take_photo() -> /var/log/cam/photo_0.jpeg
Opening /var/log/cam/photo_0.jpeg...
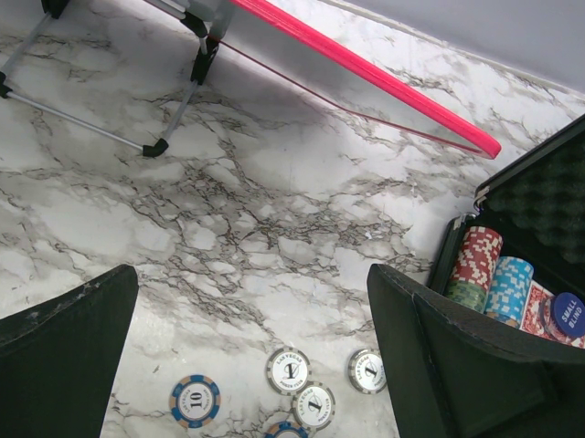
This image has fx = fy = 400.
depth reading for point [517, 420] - 0.064m
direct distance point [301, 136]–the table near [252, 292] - 0.179m
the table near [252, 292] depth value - 0.359m
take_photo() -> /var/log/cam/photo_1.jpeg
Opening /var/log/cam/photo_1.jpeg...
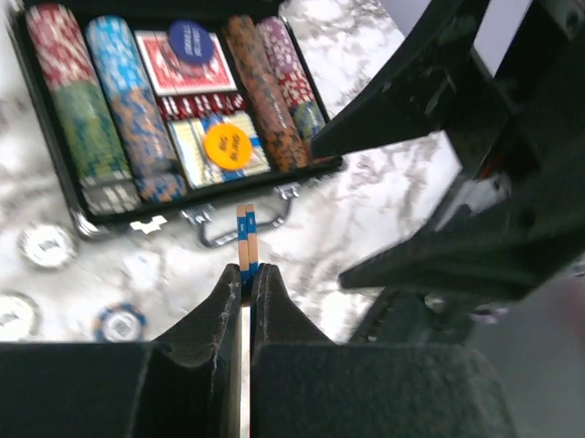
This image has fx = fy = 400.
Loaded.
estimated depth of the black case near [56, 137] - 0.305m
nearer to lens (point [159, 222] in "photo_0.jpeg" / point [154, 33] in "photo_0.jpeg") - point [159, 222] in "photo_0.jpeg"
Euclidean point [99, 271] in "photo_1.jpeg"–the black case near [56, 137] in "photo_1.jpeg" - 0.114m
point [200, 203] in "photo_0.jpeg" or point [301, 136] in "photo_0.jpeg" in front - point [200, 203] in "photo_0.jpeg"
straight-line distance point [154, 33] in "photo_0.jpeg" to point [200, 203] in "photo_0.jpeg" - 0.195m
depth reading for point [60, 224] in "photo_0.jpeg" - 0.321m
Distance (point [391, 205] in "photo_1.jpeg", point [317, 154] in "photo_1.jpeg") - 0.343m
